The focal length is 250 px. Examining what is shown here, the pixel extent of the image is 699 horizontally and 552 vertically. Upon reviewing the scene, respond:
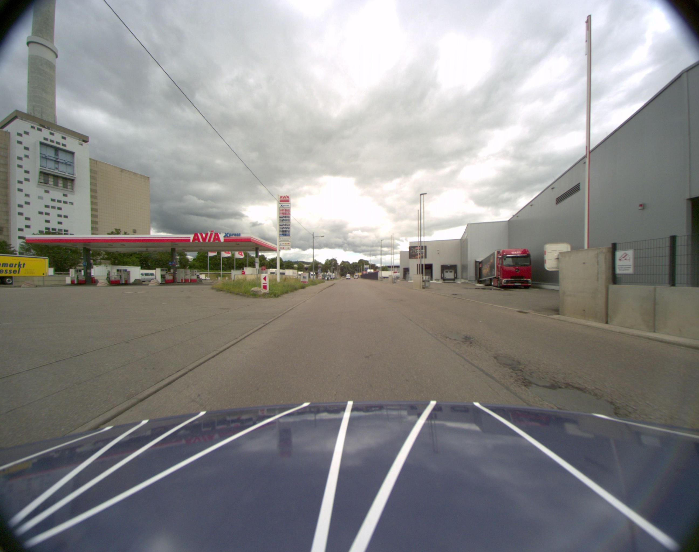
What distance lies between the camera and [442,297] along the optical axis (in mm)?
15020

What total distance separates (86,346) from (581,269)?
42.8 ft

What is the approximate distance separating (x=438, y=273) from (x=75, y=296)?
56.6 meters

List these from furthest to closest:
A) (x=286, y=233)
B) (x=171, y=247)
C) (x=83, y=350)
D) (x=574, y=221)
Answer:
1. (x=171, y=247)
2. (x=286, y=233)
3. (x=574, y=221)
4. (x=83, y=350)

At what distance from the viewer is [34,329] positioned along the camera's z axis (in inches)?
302

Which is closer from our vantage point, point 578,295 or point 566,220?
point 578,295

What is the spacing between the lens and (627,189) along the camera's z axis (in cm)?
1299

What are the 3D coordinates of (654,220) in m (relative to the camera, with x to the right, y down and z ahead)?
(14.07, -2.70, 11.38)

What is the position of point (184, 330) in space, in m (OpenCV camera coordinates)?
(-4.85, 1.51, 7.16)

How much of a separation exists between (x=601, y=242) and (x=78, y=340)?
2448cm

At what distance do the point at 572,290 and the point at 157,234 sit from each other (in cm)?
3363

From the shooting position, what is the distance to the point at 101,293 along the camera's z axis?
18086 millimetres

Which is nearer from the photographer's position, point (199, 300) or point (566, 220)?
point (199, 300)

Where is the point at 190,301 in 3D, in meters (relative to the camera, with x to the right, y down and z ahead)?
(-9.47, 1.32, 14.52)

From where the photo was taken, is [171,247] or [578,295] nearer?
[578,295]

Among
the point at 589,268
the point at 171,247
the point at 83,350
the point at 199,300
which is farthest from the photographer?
the point at 171,247

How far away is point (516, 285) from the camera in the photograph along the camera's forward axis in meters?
22.9

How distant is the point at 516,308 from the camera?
10.1m

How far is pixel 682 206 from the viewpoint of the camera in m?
10.1

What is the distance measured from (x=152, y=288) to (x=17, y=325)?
15.6m

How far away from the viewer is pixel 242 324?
27.6ft

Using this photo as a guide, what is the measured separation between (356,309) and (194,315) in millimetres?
6604

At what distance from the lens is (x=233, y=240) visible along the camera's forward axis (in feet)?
86.0
